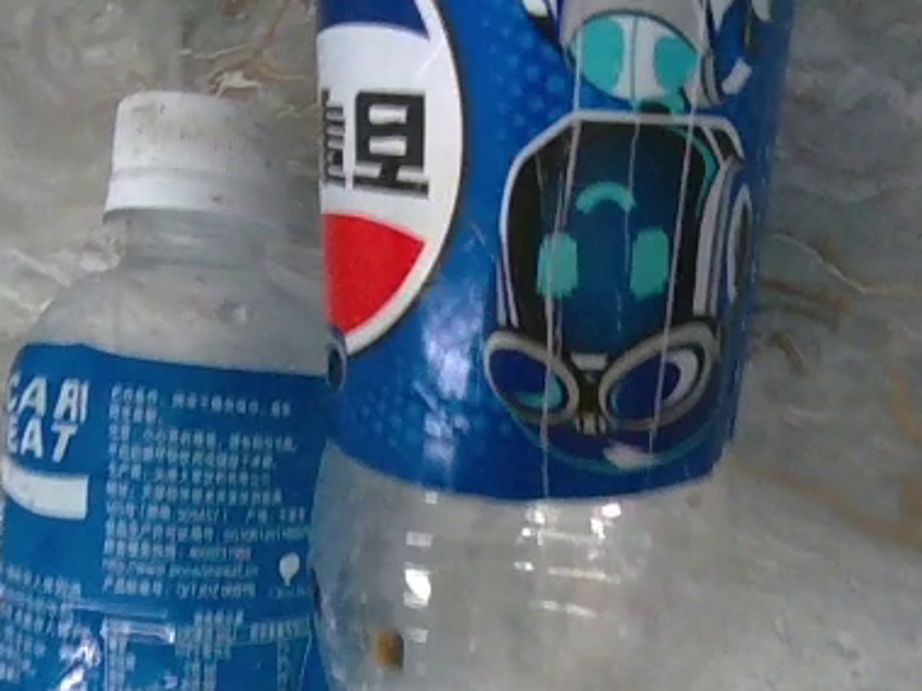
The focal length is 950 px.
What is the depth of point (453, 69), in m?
0.09
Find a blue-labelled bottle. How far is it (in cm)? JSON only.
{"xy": [551, 74], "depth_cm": 9.1}
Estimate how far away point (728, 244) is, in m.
0.10
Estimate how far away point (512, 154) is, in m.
0.09
